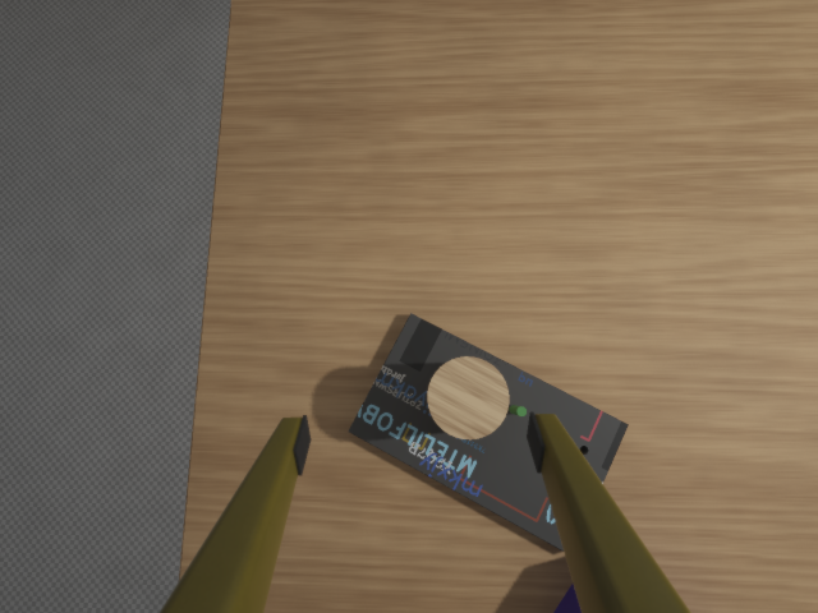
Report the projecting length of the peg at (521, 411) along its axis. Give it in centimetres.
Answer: 2.5
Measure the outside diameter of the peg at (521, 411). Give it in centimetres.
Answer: 0.6
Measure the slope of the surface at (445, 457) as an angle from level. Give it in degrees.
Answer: 0
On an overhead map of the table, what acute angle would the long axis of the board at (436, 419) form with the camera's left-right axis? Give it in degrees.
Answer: 28
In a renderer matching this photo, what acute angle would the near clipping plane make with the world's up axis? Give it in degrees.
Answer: 79
